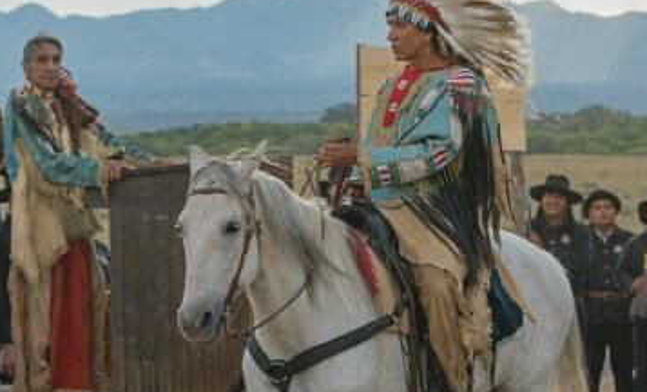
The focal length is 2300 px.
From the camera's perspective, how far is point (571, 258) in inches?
667

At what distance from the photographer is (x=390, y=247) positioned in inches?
374

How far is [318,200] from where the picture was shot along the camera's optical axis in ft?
31.0

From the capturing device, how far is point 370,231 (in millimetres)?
9499

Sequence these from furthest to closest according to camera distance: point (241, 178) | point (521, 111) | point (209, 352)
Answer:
point (521, 111) > point (209, 352) > point (241, 178)

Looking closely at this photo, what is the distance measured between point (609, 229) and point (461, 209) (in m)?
8.06

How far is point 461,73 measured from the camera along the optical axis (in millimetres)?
9614

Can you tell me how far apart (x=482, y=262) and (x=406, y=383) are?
2.52ft

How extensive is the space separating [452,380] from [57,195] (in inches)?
130

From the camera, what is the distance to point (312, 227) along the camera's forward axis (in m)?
9.07

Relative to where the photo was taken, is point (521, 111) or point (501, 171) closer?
point (501, 171)

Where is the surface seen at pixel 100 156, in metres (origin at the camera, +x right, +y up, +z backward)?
(-1.18, 0.21, -12.24)

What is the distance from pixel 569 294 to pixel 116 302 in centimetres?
251

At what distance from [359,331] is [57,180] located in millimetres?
3279

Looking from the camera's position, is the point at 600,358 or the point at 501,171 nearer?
the point at 501,171

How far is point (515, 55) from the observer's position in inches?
399

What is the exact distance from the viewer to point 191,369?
38.4 ft

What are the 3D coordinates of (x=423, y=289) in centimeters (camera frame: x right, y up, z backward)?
(41, -38, -946)

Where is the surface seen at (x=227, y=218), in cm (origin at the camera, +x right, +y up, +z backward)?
(-36, -8, -857)

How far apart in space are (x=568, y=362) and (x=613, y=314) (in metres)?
6.32

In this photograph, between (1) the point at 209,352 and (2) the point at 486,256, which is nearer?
(2) the point at 486,256

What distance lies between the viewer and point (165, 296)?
11.6 meters

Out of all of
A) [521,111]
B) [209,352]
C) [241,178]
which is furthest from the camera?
[521,111]
